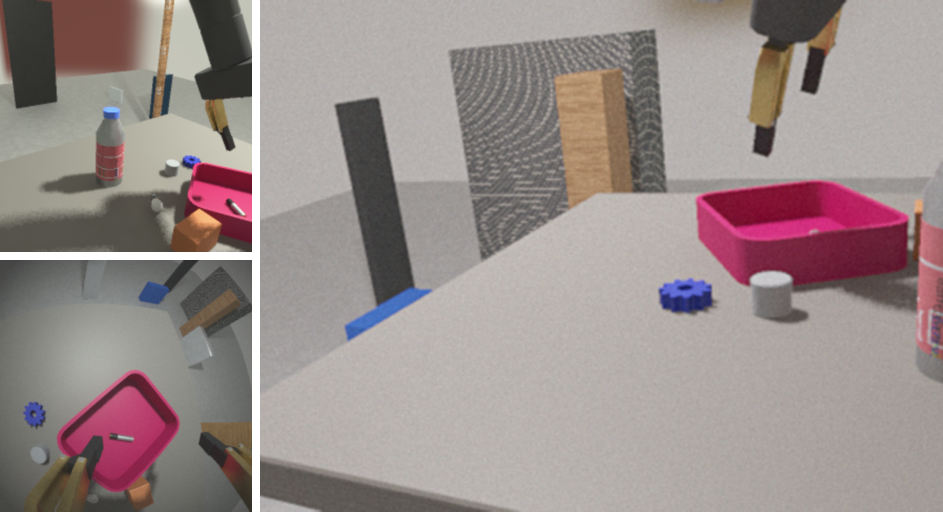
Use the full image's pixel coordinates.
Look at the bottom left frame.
Out of the tray at 123,417 and the cylinder at 40,453, which one is the farther away?
Answer:
The tray
What's the camera depth reading for the block at 140,494?
Answer:
6.5 in
Distance of the bulb at 92,498 from the lens?
Answer:
6.3 in
